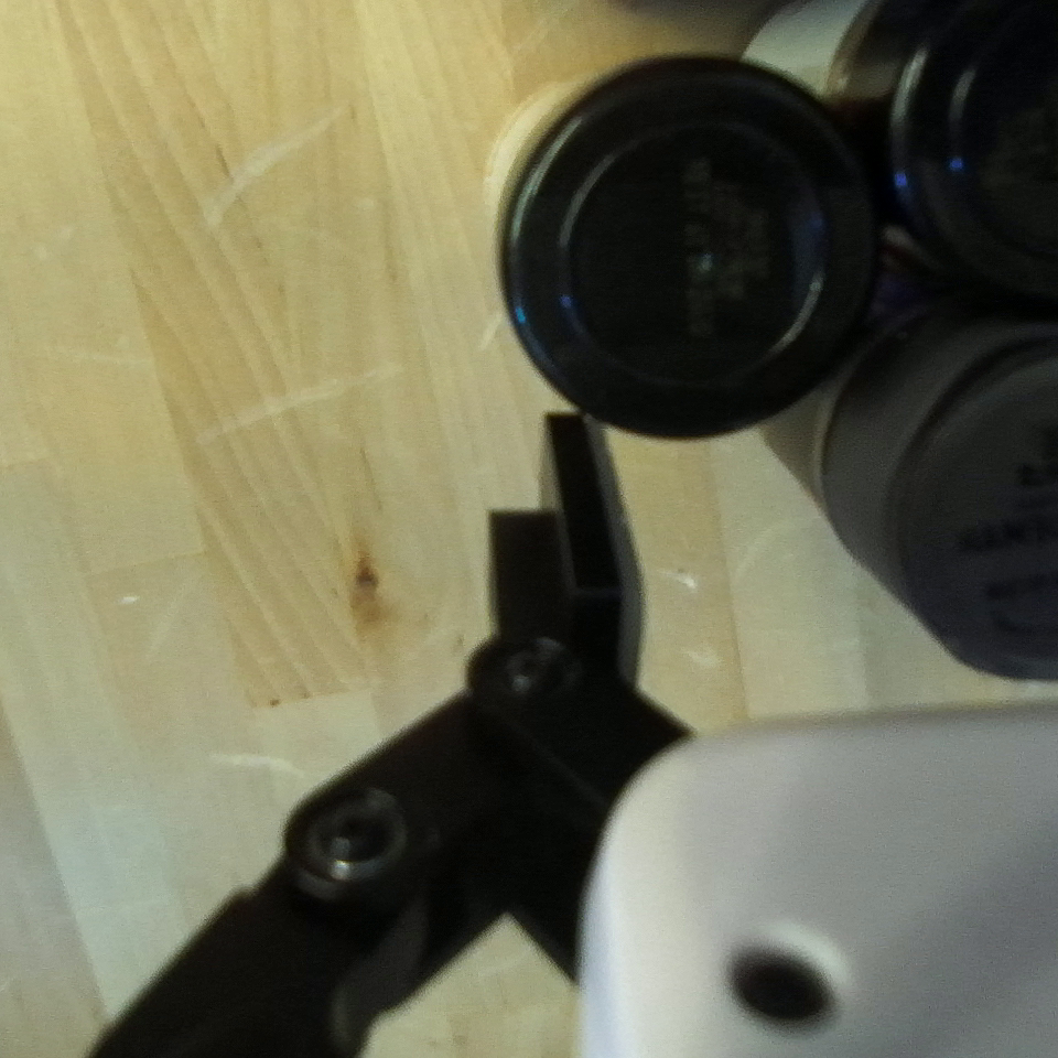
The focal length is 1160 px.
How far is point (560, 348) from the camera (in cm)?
13.6
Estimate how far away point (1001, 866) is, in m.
0.08
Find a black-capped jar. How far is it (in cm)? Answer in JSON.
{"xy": [692, 229], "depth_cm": 13.2}
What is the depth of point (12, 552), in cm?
26.2
